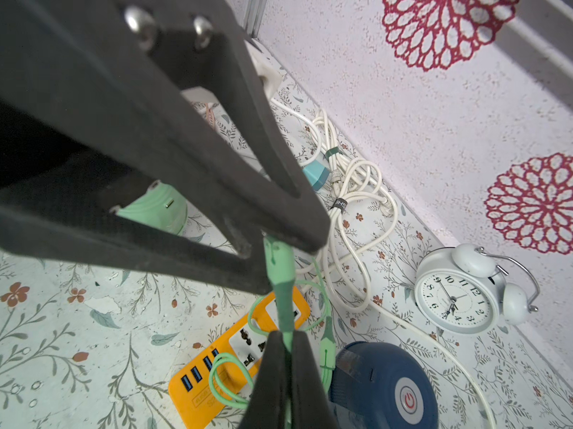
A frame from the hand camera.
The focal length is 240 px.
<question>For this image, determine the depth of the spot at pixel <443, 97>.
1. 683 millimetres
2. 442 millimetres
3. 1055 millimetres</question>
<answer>2</answer>
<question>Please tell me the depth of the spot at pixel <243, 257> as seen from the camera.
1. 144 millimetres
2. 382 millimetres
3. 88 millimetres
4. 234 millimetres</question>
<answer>3</answer>
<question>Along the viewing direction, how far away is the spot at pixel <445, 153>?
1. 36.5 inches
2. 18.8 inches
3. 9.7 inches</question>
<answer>2</answer>
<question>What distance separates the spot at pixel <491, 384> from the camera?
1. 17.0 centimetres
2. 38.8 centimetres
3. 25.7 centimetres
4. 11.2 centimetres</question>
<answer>2</answer>
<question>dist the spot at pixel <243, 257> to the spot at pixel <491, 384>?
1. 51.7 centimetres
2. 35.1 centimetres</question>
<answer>1</answer>
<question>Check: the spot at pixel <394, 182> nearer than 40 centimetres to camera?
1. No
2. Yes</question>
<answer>1</answer>
